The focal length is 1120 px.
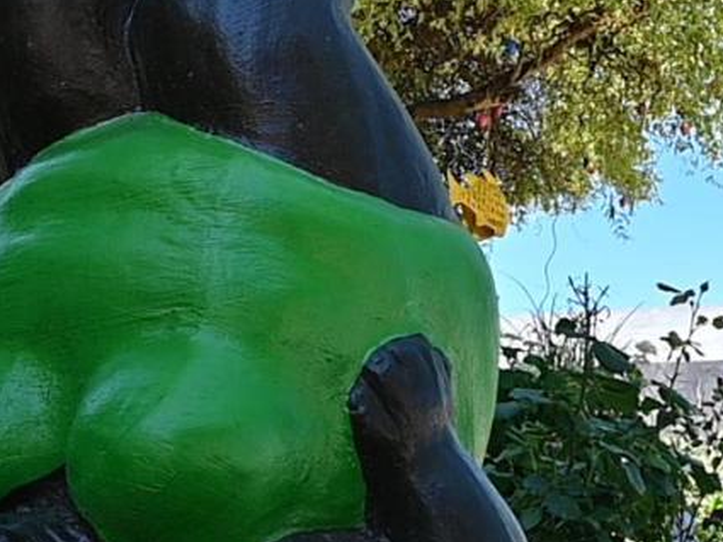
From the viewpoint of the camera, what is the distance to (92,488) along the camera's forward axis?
150 cm

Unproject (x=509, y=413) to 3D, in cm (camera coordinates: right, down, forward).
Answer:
(39, 38, 297)

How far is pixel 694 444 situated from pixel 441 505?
269cm

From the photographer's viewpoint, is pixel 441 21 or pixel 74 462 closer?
pixel 74 462

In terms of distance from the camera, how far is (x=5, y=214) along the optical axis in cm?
176

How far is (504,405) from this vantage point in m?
2.92

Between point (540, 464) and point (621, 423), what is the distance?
455mm

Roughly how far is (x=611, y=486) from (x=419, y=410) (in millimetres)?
1422

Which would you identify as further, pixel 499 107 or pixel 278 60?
pixel 499 107

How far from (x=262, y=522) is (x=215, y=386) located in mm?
179

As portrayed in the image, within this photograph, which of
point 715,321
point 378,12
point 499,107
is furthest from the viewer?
point 499,107

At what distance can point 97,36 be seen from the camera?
6.51 feet

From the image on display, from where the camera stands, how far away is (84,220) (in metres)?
1.67

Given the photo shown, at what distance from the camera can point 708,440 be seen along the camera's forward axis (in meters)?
4.16

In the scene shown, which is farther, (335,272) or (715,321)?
(715,321)

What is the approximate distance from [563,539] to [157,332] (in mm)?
1598

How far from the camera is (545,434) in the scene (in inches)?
119

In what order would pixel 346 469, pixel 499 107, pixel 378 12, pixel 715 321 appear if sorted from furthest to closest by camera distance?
pixel 499 107, pixel 378 12, pixel 715 321, pixel 346 469

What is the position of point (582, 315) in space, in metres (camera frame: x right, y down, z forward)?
(0.74, 0.15, 3.71)

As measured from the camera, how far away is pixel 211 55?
1.75 metres

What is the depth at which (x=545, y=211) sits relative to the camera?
8688mm

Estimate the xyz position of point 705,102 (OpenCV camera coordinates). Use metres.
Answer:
(2.26, -1.11, 7.12)

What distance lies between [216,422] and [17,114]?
31.5 inches
